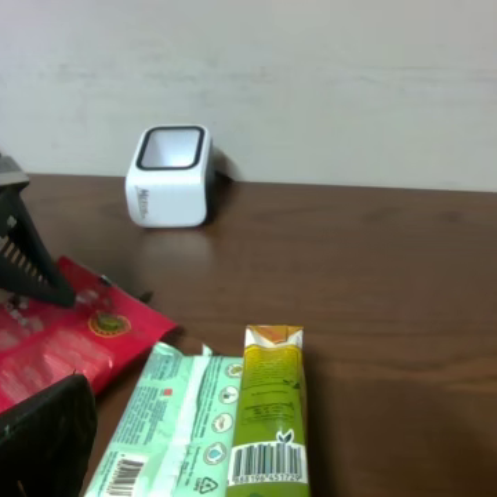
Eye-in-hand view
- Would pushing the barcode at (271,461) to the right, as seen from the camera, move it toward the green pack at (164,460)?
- no
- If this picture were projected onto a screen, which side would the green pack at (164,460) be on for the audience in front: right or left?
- left
